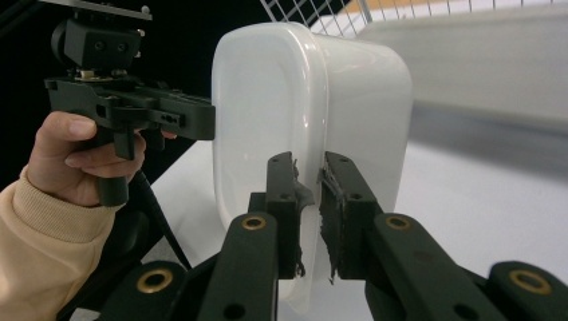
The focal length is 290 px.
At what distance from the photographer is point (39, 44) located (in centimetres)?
82.5

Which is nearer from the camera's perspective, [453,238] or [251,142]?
[251,142]

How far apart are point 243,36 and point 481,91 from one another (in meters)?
0.238

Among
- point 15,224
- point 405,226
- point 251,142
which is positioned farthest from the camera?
point 15,224

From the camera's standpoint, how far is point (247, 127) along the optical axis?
180 millimetres

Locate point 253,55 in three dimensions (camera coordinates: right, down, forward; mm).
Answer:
(-16, -59, 162)

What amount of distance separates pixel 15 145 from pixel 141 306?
45.03 inches

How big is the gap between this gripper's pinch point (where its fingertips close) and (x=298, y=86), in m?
0.038

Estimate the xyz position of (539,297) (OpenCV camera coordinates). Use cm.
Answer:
(4.4, 2.3, 5.0)

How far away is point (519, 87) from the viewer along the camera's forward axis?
25.7 cm

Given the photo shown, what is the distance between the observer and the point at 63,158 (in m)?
0.239

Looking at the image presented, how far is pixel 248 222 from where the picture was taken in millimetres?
72

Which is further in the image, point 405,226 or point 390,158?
point 390,158

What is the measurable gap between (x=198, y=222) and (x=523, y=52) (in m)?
0.410

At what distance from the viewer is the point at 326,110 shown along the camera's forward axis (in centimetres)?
11.1

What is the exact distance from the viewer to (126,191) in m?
0.274

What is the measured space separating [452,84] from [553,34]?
94mm

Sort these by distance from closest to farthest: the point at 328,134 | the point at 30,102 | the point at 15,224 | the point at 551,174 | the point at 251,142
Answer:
1. the point at 328,134
2. the point at 251,142
3. the point at 551,174
4. the point at 15,224
5. the point at 30,102

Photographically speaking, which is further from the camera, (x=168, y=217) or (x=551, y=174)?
(x=168, y=217)

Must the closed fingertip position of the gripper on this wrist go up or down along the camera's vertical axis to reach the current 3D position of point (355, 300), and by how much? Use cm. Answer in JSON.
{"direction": "down", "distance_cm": 10.1}

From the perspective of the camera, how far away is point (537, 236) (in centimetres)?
19.3

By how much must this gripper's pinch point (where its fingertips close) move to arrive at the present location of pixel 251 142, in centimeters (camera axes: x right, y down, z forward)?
(-2.8, -2.0, 6.6)

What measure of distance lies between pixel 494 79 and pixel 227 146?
0.261 metres

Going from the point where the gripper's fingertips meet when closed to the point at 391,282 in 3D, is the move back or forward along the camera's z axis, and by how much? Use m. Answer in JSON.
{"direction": "back", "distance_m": 0.054}

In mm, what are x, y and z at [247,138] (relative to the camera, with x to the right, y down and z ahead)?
(-22, -14, 182)

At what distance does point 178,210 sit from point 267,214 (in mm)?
395

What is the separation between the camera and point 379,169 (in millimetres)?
158
